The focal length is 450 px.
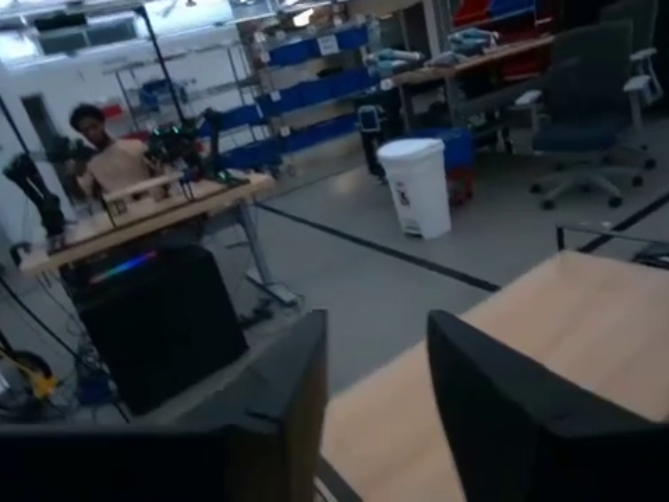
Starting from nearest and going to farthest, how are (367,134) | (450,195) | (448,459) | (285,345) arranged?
(285,345) → (448,459) → (450,195) → (367,134)

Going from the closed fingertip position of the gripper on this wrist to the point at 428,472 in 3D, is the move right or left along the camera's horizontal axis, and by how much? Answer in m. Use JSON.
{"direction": "right", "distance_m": 0.053}

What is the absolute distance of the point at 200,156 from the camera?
8.623 feet

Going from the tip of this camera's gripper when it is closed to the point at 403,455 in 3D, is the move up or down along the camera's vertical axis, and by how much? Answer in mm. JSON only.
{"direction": "down", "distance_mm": 128}

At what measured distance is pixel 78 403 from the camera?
214.4cm

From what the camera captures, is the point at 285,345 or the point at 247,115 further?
the point at 247,115

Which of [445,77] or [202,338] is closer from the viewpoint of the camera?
[202,338]

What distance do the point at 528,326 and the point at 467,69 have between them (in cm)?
351.3

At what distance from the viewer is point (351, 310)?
2.425 m

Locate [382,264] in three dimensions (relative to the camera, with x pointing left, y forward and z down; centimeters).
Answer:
(-30.2, 285.0, 8.4)

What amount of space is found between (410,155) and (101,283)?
1878mm

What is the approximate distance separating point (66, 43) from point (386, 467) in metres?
5.354

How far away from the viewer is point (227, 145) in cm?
506.7

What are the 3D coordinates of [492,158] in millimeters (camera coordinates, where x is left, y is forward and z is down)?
(-1542, 4394, -904)

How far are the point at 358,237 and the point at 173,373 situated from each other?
1.729 m

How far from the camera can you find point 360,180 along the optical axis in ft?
16.039

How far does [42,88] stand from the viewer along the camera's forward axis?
4464 mm

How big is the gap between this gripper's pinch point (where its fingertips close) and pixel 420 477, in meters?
0.240

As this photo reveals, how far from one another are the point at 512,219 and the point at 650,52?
4.320 ft

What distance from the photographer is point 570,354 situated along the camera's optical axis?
1.238 ft

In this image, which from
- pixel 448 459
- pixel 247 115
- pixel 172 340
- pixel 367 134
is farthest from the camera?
pixel 247 115

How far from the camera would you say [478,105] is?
3.526m

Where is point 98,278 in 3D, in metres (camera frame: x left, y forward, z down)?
(1.100, 2.097, 0.127)

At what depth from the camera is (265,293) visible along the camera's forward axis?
111.89 inches

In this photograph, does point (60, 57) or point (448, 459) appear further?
point (60, 57)

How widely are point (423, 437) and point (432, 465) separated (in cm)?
2.6

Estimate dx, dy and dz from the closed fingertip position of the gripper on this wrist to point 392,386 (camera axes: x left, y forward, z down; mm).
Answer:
(-40, 285, 99)
